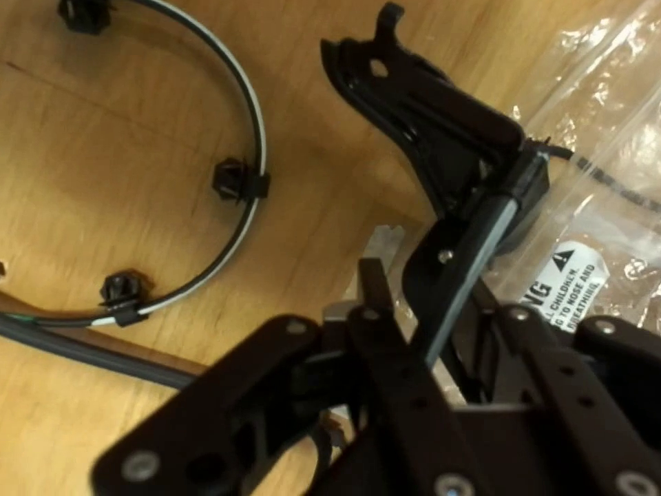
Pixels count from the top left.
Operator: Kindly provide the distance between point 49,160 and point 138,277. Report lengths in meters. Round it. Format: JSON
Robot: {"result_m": 0.06}
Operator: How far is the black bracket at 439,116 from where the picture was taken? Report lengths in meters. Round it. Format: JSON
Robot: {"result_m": 0.16}
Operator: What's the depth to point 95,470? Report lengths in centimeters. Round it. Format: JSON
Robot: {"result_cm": 8}
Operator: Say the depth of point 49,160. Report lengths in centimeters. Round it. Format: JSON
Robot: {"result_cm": 21}
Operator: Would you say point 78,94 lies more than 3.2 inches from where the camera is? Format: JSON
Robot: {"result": true}
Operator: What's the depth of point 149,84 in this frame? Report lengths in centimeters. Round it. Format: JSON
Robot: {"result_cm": 20}
